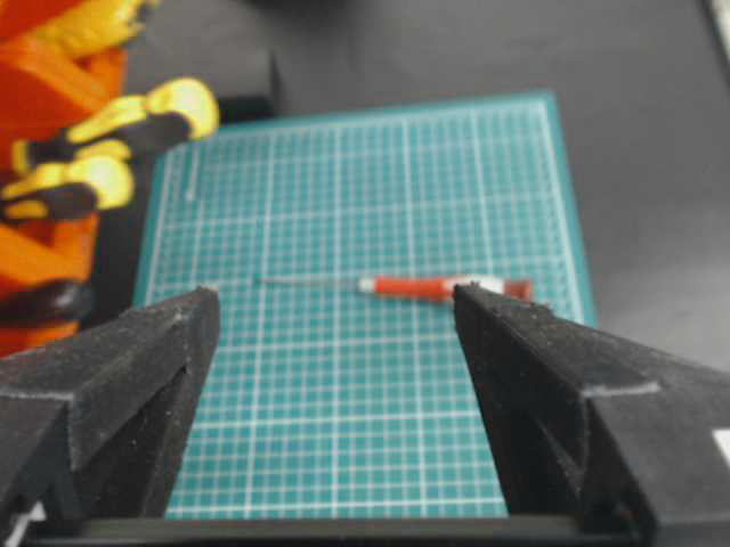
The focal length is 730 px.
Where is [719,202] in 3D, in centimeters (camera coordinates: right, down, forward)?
(24.1, -4.4, 47.3)

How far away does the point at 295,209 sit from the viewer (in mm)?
511

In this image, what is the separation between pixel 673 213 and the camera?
0.47 metres

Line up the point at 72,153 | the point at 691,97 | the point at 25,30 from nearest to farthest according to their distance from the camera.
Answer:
the point at 72,153 → the point at 25,30 → the point at 691,97

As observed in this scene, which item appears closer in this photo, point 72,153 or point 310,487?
point 72,153

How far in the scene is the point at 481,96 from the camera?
0.55 meters

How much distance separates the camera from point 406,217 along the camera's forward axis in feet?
1.63

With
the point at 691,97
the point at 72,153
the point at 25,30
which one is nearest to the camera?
the point at 72,153

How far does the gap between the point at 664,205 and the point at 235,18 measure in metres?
0.38

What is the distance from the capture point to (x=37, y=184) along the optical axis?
0.31 metres

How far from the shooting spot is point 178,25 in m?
0.63

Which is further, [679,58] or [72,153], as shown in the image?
[679,58]

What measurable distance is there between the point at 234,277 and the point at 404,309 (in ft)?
0.38

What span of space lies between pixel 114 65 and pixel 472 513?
0.31 meters

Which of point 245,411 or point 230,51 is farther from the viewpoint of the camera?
point 230,51

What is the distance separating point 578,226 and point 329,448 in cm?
21.7

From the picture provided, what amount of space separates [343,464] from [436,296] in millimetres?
119

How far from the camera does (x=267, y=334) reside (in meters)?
0.46

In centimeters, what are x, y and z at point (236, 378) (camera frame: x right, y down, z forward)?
(-7.1, 6.8, 44.9)

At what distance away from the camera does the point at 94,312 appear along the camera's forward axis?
488 millimetres

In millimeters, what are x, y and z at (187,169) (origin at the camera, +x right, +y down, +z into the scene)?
(-122, -74, 541)

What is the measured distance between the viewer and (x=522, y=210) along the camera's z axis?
487mm

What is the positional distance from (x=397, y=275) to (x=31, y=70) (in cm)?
24.5
